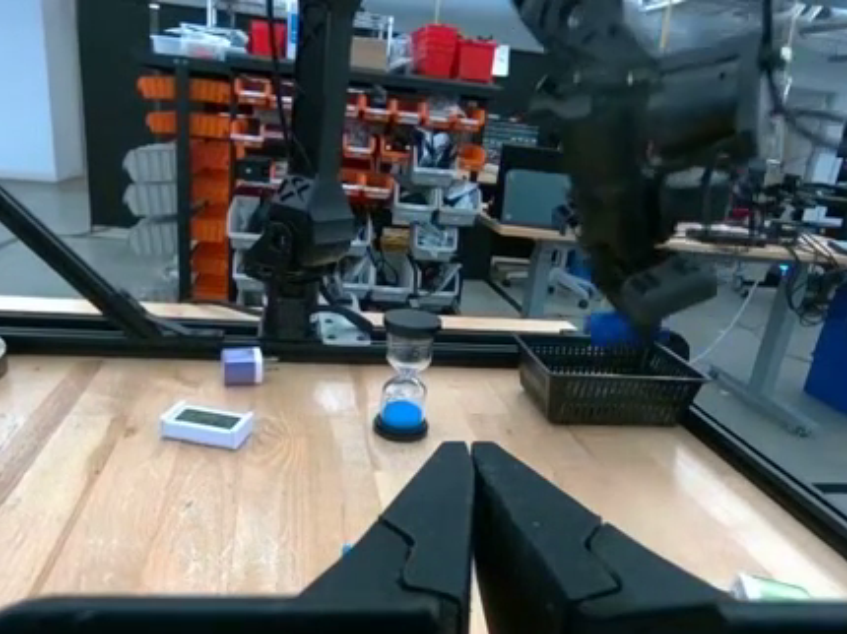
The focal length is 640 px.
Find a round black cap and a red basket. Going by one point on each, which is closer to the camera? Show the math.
Round black cap: pixel (408, 323), depth ≈ 48.9 cm
Red basket: pixel (434, 40), depth ≈ 206.7 cm
Comparison: 48.9 < 206.7
Closer: round black cap
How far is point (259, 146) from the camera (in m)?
2.314
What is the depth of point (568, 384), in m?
0.550
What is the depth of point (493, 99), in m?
2.157
